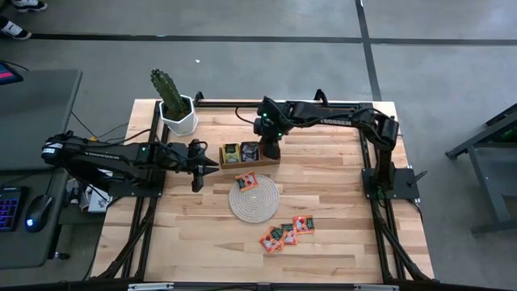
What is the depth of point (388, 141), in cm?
69.8
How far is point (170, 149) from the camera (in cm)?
73.2
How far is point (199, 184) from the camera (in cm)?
80.2
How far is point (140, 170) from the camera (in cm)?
90.2
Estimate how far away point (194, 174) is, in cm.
84.1
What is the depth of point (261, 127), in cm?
87.2
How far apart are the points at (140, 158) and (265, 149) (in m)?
0.39
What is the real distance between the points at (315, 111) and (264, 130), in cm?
18.6
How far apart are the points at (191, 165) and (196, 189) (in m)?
0.08
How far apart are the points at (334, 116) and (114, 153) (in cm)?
64.0
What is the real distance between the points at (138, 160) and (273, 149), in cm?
42.4
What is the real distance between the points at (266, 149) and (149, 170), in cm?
43.1
